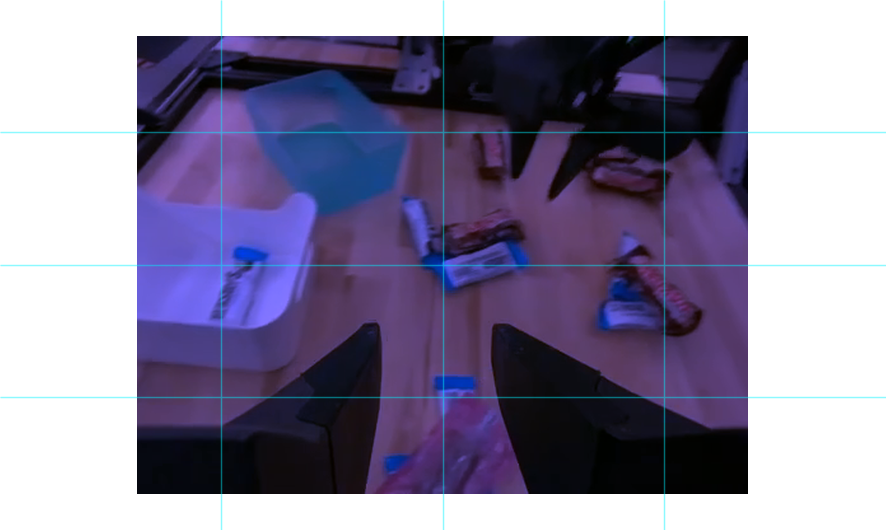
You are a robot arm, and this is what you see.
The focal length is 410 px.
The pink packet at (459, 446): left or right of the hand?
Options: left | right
right
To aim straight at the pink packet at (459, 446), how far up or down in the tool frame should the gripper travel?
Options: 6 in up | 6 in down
6 in down
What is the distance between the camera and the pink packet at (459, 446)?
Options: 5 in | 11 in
11 in
